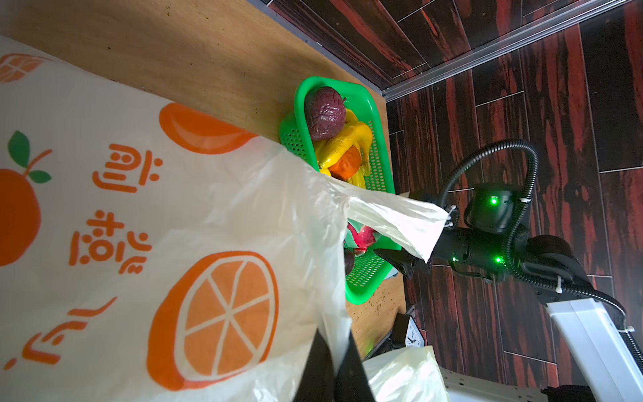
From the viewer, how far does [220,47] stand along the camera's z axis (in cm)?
34.2

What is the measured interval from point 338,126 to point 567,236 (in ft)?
2.07

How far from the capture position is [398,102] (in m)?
0.81

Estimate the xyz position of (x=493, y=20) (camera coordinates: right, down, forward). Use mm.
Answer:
(382, -407, 533)

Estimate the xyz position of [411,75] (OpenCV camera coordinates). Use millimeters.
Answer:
(262, -395, 738)

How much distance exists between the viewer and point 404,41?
56.7cm

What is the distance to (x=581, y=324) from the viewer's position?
0.975 ft

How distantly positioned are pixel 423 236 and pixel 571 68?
2.253 feet

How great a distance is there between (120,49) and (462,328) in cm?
95.8

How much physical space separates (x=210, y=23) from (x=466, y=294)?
0.87m

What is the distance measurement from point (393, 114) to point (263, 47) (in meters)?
0.55

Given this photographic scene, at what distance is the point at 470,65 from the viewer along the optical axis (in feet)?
2.18

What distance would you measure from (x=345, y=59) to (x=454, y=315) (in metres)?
0.80

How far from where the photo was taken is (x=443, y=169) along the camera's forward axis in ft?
2.37

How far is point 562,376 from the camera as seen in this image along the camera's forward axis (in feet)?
1.89

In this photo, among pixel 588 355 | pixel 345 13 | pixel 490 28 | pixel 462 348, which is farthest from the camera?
pixel 462 348

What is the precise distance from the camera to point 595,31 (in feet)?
1.70

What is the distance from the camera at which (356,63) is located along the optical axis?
63.4cm

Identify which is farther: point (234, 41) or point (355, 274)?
point (355, 274)

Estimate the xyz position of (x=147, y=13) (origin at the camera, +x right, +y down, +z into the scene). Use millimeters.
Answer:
(-224, -218, 275)

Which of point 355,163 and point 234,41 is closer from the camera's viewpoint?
point 234,41

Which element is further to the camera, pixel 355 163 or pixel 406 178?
pixel 406 178

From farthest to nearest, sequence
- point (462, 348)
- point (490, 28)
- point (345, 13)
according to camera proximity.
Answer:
point (462, 348), point (490, 28), point (345, 13)
